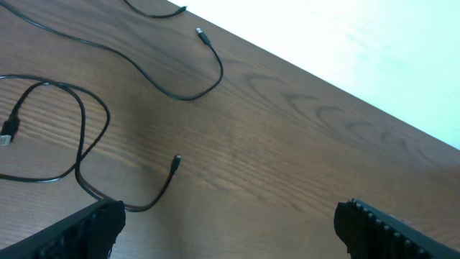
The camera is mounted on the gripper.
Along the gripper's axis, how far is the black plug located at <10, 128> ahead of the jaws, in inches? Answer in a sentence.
The along-axis distance from the fingertips to the black plug located at <10, 128> works out to 8.7 in.
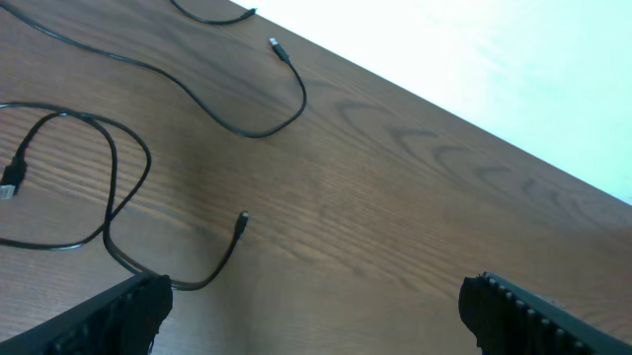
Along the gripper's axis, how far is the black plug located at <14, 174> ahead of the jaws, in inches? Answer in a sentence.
The along-axis distance from the fingertips to the black plug located at <14, 174> works out to 8.7 in.
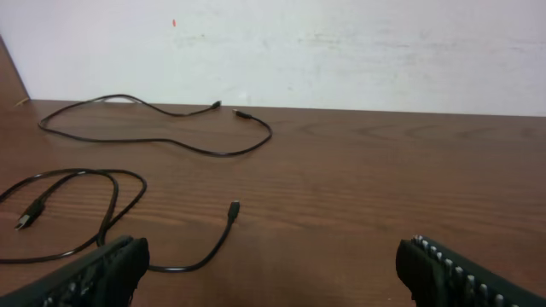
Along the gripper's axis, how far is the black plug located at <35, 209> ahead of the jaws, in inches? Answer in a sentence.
The along-axis distance from the fingertips to the black plug located at <35, 209> works out to 7.6 in.
